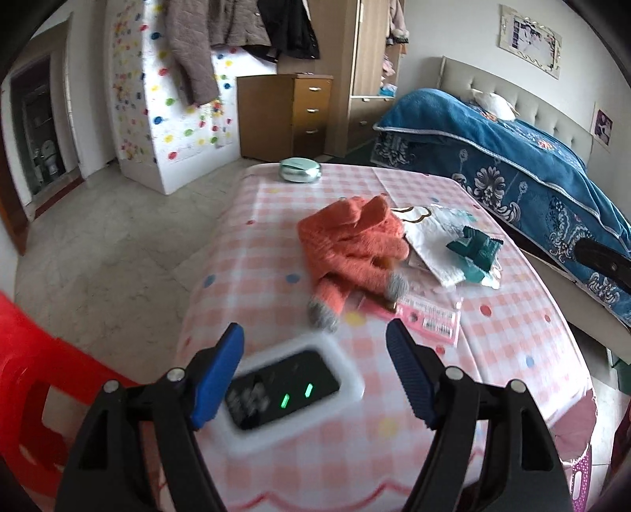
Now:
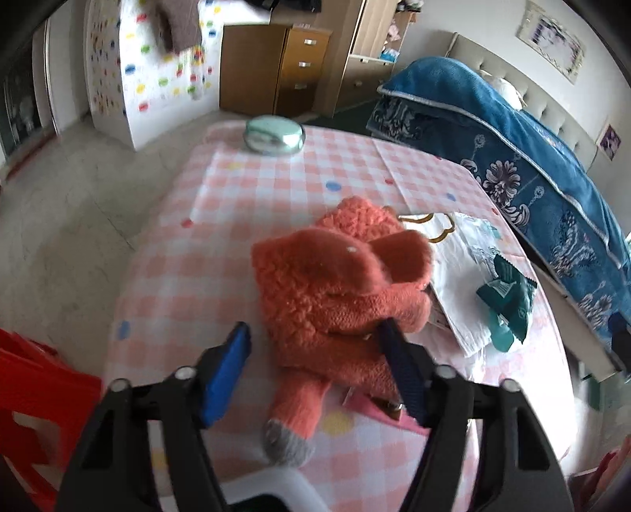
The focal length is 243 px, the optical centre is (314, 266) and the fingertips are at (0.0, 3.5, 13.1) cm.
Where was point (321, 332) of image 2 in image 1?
[339, 255]
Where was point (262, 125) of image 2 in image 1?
[290, 163]
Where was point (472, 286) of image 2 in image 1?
[443, 244]
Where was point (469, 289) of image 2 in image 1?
[442, 246]
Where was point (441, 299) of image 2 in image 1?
[419, 251]
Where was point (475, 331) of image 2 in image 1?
[449, 270]
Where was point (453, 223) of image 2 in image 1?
[430, 211]
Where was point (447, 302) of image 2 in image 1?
[424, 253]
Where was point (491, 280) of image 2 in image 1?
[458, 238]
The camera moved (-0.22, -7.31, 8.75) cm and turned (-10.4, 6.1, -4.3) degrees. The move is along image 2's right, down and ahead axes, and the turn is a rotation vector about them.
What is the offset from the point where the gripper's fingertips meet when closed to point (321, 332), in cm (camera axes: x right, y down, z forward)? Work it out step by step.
Same point in image 1: (339, 255)
Lens distortion: small
With the camera's turn undone = (339, 255) rotated by (10.4, -6.1, 4.3) degrees = (316, 211)
Parallax in y = 211 − 332 = -121 px
Pixels from centre = 211 − 266 = -55 px
Depth = (focal length × move down − pixels from centre × move ahead) / parallax = (243 × (-7.31) − (-55) × 8.75) / (-121) = (-1776.33 − (-481.25)) / (-121) = -1295.08 / (-121) = 10.7 cm
Right of the camera = (x − centre x) × depth / focal length = (321 − 314) × 10.7 / 243 = 0.3 cm
Down from the camera = (y − centre y) × depth / focal length = (332 − 266) × 10.7 / 243 = 2.9 cm
Offset = (right, down, depth) − fingertips = (0.3, 2.9, 10.7) − (0.0, 3.5, 13.1) = (0.3, -0.6, -2.4) cm
Between the fingers? maybe
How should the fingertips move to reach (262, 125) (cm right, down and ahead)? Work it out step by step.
Same point in image 1: (290, 163)
Lens distortion: too large to triangulate
Depth ≈ 21.9 cm
Right of the camera ≈ -5.4 cm
Down from the camera ≈ -14.8 cm
Offset = (right, down, depth) − fingertips = (-5.4, -14.8, 21.9) − (0.0, 3.5, 13.1) = (-5.4, -18.3, 8.8) cm
Between the fingers? no
